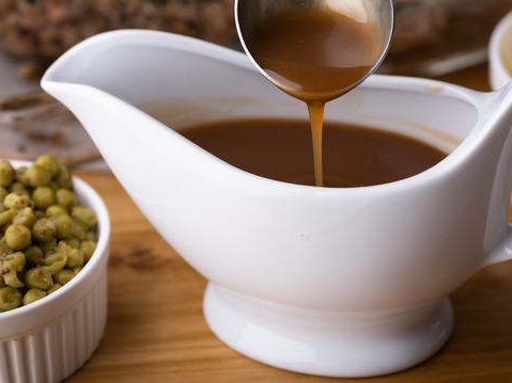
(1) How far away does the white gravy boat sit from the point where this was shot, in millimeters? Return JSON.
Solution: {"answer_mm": 468}
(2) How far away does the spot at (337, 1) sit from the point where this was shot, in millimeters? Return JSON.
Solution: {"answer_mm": 525}
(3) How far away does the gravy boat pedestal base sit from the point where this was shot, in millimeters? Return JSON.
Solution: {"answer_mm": 511}
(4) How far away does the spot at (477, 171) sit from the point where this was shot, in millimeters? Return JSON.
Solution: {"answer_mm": 470}
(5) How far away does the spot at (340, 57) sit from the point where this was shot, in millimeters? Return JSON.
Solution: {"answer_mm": 518}
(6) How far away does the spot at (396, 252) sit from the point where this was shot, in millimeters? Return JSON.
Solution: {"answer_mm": 473}
